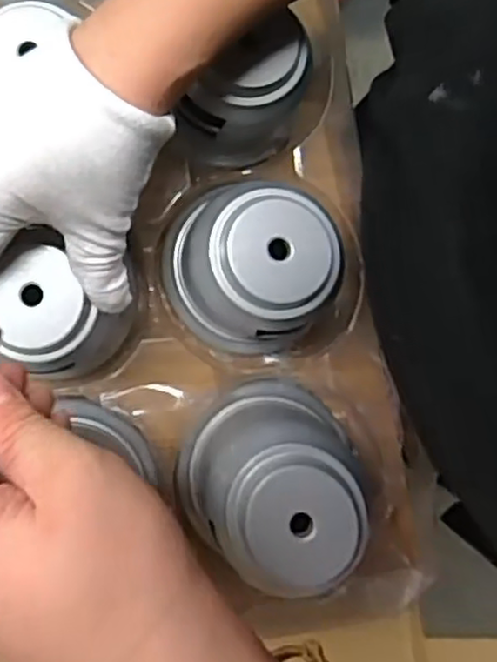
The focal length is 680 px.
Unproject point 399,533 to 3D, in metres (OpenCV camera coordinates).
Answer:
(0.068, 0.091, 0.387)

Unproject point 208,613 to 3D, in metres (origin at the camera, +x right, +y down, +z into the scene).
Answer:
(-0.014, 0.073, 0.210)

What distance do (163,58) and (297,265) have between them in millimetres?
114

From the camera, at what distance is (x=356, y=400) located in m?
0.41

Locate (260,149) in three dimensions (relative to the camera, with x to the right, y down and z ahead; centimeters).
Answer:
(0.7, -10.4, 38.2)

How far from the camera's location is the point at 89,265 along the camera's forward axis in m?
0.28

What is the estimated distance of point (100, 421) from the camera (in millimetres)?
370

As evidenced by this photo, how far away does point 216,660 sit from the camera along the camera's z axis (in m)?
0.21

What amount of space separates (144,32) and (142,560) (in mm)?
169

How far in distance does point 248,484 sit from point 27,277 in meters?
0.13

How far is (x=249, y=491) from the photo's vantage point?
320 mm

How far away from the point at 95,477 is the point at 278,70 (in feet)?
0.65

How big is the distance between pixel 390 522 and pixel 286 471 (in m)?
0.09

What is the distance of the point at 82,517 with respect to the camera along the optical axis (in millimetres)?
199

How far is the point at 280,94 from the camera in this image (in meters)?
0.32

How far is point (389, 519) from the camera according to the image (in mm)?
382

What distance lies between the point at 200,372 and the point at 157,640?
19.6 centimetres

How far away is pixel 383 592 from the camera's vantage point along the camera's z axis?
1.284 ft
